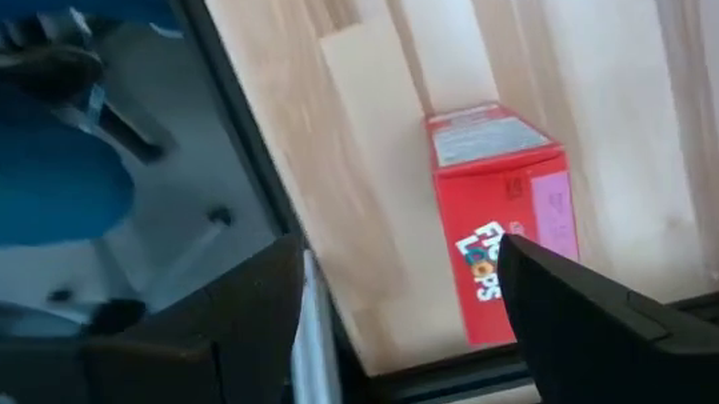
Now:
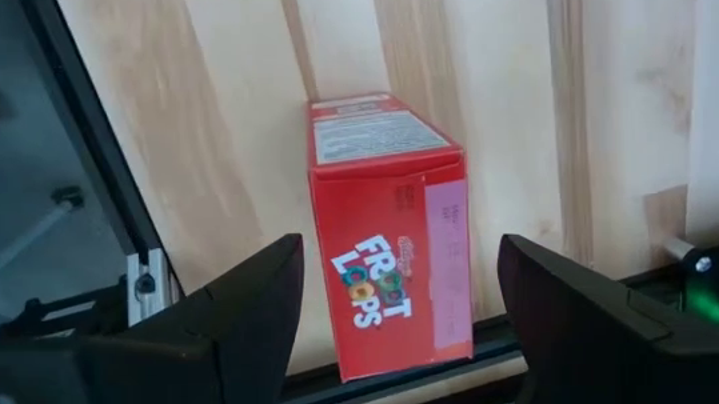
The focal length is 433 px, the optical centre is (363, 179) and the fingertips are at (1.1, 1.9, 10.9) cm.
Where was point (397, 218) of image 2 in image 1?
[509, 206]
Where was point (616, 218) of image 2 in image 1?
out of view
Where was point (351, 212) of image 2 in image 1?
[469, 203]
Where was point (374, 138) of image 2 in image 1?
[485, 142]
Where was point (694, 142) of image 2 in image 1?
out of view
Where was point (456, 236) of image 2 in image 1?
[562, 220]
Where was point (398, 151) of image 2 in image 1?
[505, 151]
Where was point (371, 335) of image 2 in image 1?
[492, 307]
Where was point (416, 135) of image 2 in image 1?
[522, 136]
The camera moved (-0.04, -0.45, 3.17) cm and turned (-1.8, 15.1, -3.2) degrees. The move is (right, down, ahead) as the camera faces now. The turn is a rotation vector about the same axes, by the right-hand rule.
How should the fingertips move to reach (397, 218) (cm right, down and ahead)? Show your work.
Same point in image 1: (509, 206)
Lens distortion: small
With the camera's turn undone = (509, 206) rotated by (1.8, -15.1, 3.2) degrees = (388, 196)
Parallax in y = 196 - 218 = -22 px
Pixels from centre = 196 - 179 = 17 px
Depth = (focal length × move down - pixels from centre × move ahead) / parallax = (433 × (-0.45) - 17 × 3.17) / (-22) = (-194.85 - 53.89) / (-22) = -248.74 / (-22) = 11.3 cm
Right of the camera = (x - centre x) × depth / focal length = (397 - 363) × 11.3 / 433 = 0.9 cm
Down from the camera = (y - centre y) × depth / focal length = (218 - 179) × 11.3 / 433 = 1.0 cm
Offset = (right, down, depth) - fingertips = (0.9, 1.0, 11.3) - (1.1, 1.9, 10.9) = (-0.2, -0.9, 0.4) cm
If I closed now, would that point be between the fingertips? maybe
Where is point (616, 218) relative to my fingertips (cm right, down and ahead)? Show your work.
Same point in image 1: out of view, so can't triangulate
Depth ≈ 28.0 cm
Right of the camera ≈ 16.6 cm
Down from the camera ≈ 2.5 cm
Offset = (right, down, depth) - fingertips = (16.6, 2.5, 28.0) - (1.1, 1.9, 10.9) = (15.5, 0.6, 17.1) cm
If I closed now, would that point be between the fingertips? no
